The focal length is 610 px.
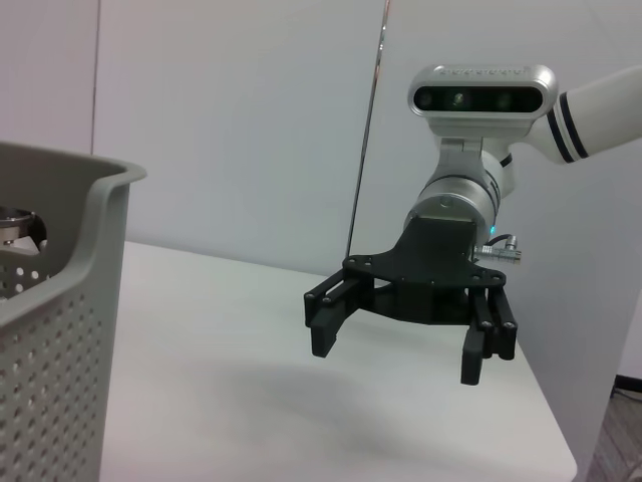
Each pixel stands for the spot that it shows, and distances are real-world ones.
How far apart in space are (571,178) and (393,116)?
247 mm

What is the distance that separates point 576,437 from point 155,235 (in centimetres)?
67.2

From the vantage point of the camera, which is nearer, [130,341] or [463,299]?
[463,299]

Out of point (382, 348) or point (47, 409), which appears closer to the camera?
point (47, 409)

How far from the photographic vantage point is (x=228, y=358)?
22.23 inches

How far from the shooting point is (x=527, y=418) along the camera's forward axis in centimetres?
53.6

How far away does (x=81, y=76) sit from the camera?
854 millimetres

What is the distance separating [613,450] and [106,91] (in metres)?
1.899

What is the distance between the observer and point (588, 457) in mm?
893

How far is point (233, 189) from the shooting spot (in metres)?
0.873

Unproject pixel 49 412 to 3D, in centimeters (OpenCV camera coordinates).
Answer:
(-11.3, 7.1, 26.3)

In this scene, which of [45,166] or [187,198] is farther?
[187,198]

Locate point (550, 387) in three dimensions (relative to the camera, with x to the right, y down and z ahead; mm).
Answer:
(332, 200, 870)

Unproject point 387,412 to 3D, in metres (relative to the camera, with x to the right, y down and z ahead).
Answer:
(0.060, 0.139, 0.508)

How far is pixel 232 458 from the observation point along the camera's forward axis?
417 mm

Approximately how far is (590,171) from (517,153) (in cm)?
9.7

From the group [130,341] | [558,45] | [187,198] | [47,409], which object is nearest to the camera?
[47,409]

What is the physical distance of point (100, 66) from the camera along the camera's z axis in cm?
85.8

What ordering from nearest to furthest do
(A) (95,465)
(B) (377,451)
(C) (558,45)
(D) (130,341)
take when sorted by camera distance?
(A) (95,465) → (B) (377,451) → (D) (130,341) → (C) (558,45)

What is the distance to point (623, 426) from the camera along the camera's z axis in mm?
2181

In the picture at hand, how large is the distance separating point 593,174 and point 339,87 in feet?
1.156

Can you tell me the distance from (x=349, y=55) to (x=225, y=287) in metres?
0.347

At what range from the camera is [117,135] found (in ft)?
2.881
